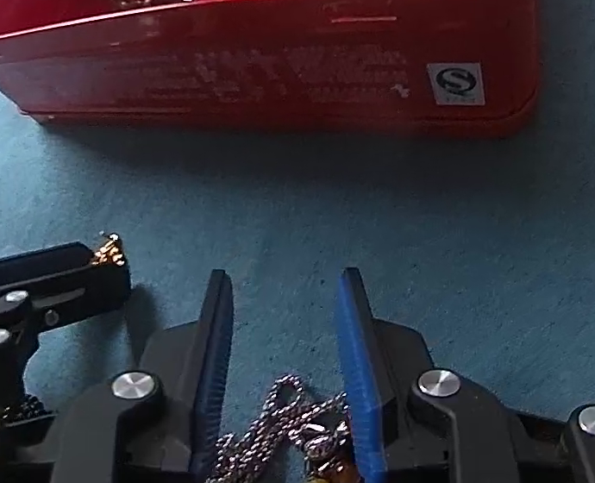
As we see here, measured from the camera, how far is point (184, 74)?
0.556 ft

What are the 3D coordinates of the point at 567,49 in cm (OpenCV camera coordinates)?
(9.7, -6.4, 16.1)

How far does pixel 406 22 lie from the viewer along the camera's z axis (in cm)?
12.0

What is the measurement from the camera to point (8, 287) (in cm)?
15.6

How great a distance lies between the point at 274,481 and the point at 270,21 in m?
0.135

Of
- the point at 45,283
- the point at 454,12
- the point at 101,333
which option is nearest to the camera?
the point at 454,12

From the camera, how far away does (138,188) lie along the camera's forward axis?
21.0 cm

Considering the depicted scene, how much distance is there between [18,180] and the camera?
0.243m

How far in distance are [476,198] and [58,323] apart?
14.0cm

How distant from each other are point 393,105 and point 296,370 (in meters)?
0.087

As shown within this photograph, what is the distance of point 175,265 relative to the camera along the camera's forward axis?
0.191 metres

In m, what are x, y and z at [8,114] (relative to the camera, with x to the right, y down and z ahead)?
(-0.169, -0.069, 0.269)

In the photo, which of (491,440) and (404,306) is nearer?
(491,440)

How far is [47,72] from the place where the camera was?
0.193 meters

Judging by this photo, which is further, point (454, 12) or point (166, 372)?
point (454, 12)

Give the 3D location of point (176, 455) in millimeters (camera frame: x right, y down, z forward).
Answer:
(-17, 32, 72)

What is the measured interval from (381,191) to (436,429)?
105 mm

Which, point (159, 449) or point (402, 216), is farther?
point (402, 216)

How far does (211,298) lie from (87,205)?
135mm

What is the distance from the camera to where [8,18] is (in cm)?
22.8

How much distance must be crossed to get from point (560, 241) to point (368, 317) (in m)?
0.078

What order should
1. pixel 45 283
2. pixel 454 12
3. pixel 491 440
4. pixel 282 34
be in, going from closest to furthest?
pixel 491 440, pixel 454 12, pixel 282 34, pixel 45 283

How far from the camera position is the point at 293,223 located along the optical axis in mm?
179
